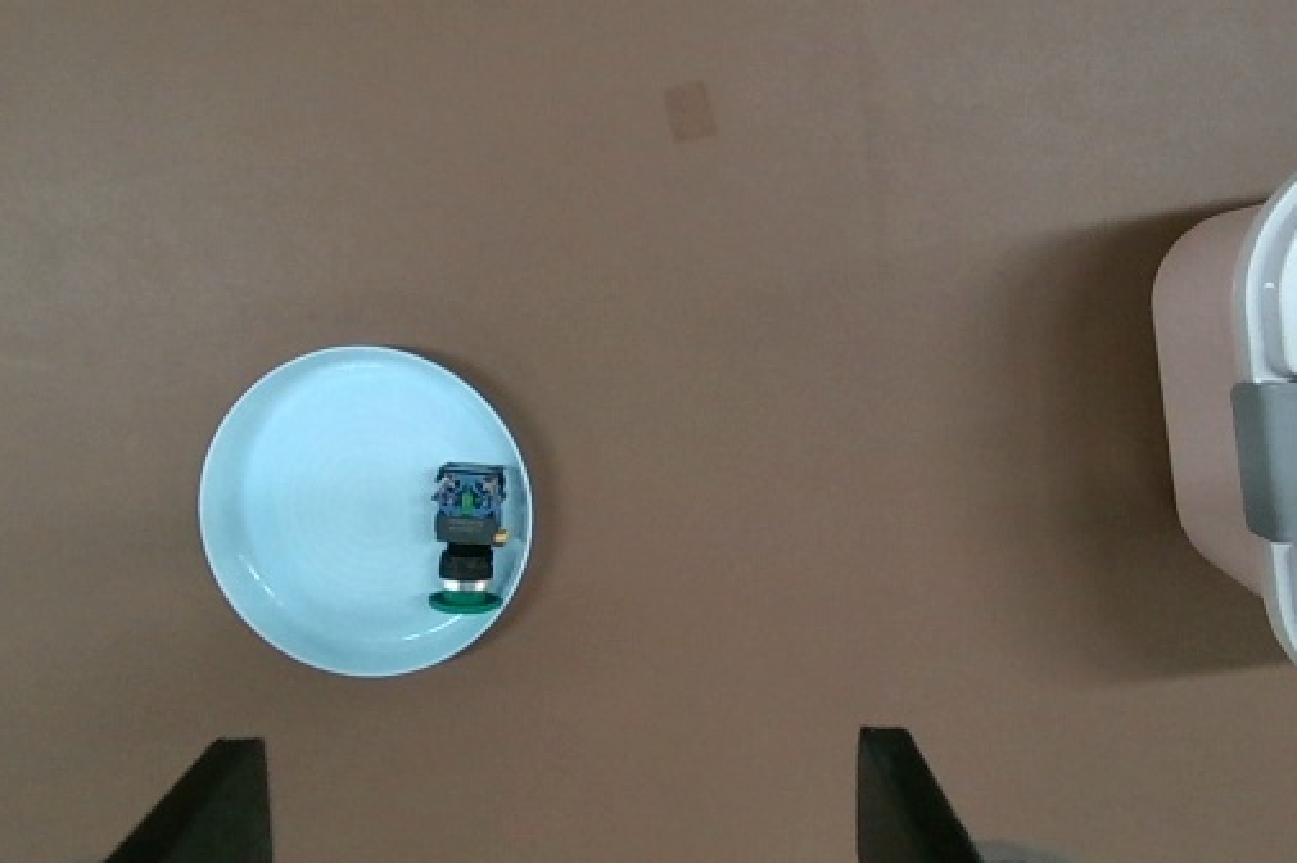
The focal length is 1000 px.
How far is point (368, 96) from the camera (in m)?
0.543
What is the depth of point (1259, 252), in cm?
38.6
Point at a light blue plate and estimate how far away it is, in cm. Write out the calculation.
Pixel: (319, 471)
Edges: (367, 348), (367, 674)
Span in pixels = 674 - 348 = 326 px
Physical span ≈ 18.2 cm
Depth = focal length * physical span / span in pixels = 1000 * 18.2 / 326 = 55.8 cm
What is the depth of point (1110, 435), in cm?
54.5
